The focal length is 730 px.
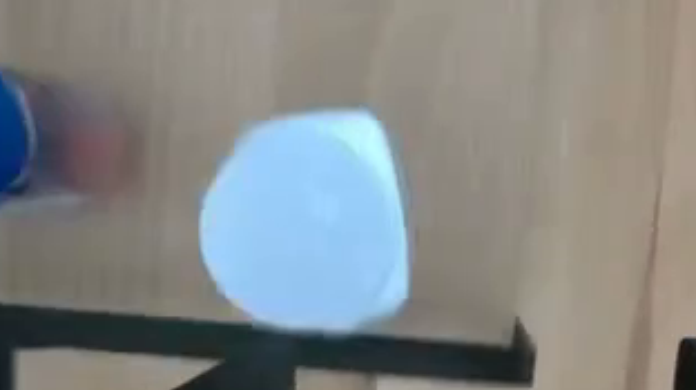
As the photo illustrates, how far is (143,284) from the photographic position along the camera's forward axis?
231 mm

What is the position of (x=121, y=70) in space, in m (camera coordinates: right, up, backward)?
(-0.068, 0.038, -0.231)

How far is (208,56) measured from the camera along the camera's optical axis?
0.228 metres

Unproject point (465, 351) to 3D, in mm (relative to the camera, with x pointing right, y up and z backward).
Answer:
(31, -42, -189)

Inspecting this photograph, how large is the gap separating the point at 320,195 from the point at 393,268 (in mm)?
21

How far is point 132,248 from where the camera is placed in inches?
9.11

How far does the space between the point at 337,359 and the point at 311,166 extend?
6.9 cm

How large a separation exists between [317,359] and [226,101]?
0.085m

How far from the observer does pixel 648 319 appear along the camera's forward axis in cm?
35.6

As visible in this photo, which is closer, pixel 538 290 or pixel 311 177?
pixel 311 177

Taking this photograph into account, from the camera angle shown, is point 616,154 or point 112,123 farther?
point 616,154

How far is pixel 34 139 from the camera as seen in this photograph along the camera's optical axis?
0.173 meters

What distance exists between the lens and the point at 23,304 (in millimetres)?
236

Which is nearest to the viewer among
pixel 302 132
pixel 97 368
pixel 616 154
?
pixel 302 132

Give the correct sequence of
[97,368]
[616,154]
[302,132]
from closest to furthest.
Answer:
[302,132]
[616,154]
[97,368]

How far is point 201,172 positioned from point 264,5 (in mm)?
54

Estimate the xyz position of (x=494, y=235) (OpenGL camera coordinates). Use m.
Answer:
(0.045, -0.012, -0.218)

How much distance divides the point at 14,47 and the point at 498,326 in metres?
0.172

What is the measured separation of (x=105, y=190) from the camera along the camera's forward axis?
0.232m

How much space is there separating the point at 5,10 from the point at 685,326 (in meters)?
0.327

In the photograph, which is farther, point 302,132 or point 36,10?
point 36,10

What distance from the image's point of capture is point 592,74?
1.165 feet

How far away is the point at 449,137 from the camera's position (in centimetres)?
21.9
